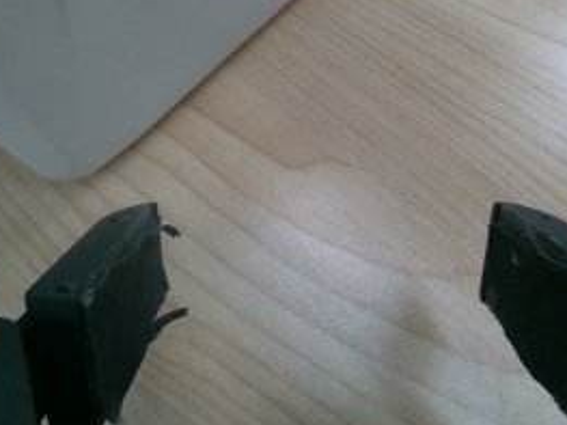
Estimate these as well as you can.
* **estimated depth of the surface at [130, 65]:** 11.1 centimeters
* **the surface at [384, 283] distance to camera:** 12.8 centimeters
* **deeper of the surface at [335, 234] and the bin wall at [46, 46]:** the surface at [335, 234]
